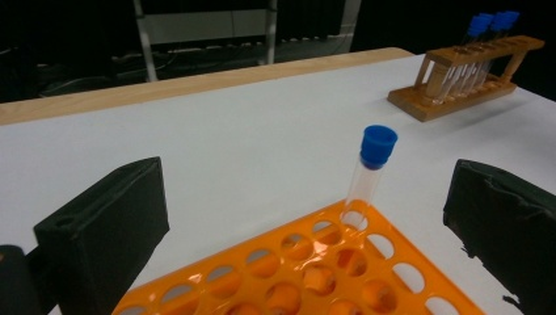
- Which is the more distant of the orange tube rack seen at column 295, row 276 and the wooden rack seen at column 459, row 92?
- The wooden rack
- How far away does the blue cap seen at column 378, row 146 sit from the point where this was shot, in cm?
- Around 14.0 centimeters
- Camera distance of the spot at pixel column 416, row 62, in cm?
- Around 56.7 centimeters
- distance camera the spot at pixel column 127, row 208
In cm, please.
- Around 6.9 centimeters
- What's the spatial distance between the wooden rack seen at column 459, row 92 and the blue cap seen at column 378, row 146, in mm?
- Around 364 millimeters
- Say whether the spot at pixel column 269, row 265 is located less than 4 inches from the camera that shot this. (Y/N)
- N
